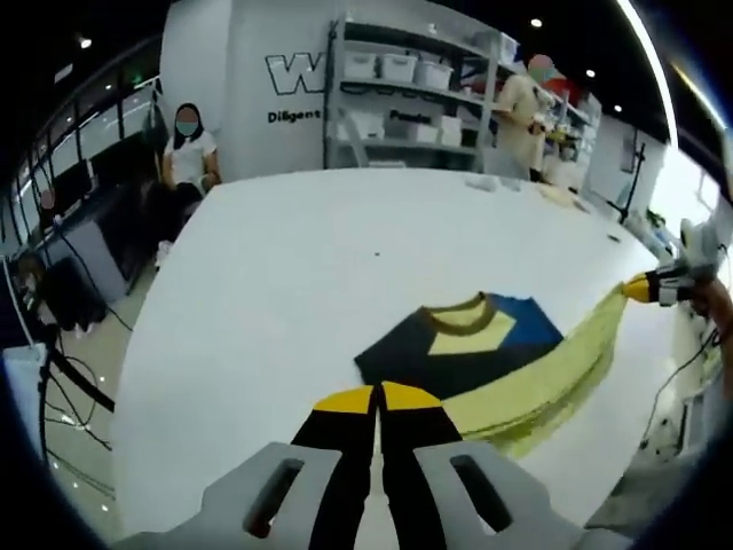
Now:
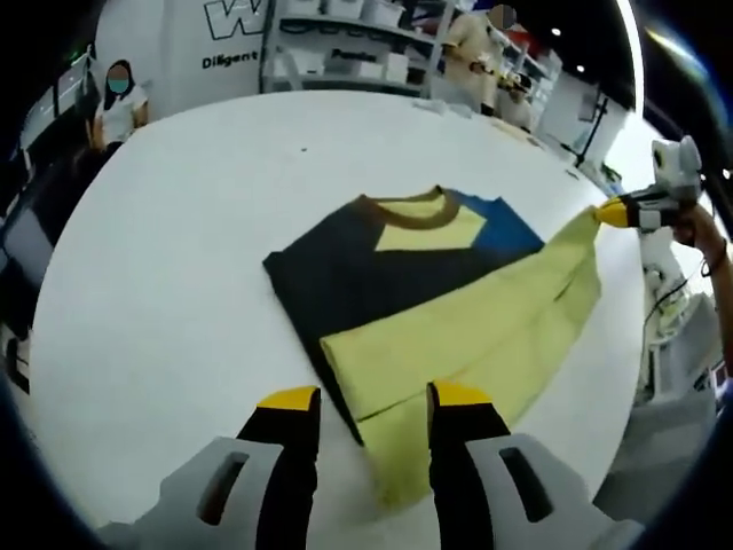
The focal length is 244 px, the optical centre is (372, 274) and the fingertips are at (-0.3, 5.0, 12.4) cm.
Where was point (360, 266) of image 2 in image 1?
[417, 366]
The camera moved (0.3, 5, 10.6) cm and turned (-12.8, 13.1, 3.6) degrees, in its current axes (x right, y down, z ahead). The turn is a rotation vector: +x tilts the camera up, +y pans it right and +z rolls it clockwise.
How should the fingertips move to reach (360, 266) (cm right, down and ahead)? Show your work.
Same point in image 1: (417, 366)
Lens distortion: too large to triangulate
Depth by eye ≈ 19.2 cm
Right of the camera = (x − centre x) × depth / focal length = (360 − 372) × 19.2 / 244 = -0.9 cm
Down from the camera = (y − centre y) × depth / focal length = (266 − 274) × 19.2 / 244 = -0.6 cm
Offset = (right, down, depth) − fingertips = (-0.9, -0.6, 19.2) − (-0.3, 5.0, 12.4) = (-0.6, -5.6, 6.8) cm
Is that point where the fingertips would close? no
